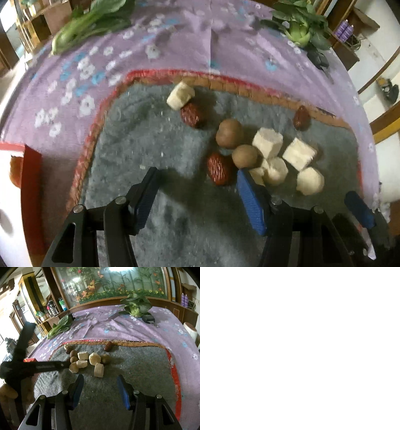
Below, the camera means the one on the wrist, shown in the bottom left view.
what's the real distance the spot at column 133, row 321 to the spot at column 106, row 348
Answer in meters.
From the spot at column 133, row 321 to the spot at column 106, row 348 it is 0.209 meters.

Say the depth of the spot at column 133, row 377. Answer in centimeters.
Measured from the camera, the spot at column 133, row 377 is 14.6 centimeters away.

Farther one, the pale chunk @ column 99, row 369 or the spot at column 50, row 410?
Of the pale chunk @ column 99, row 369 and the spot at column 50, row 410, the one with the larger depth is the pale chunk @ column 99, row 369.

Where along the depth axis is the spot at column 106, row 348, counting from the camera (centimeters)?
The distance from the camera to the spot at column 106, row 348 is 21.4 centimeters.

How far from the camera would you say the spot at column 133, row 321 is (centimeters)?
The distance between the lens and the spot at column 133, row 321 is 32.0 centimeters.

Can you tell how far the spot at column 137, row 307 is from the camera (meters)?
Looking through the camera, the spot at column 137, row 307 is about 0.302 meters away.

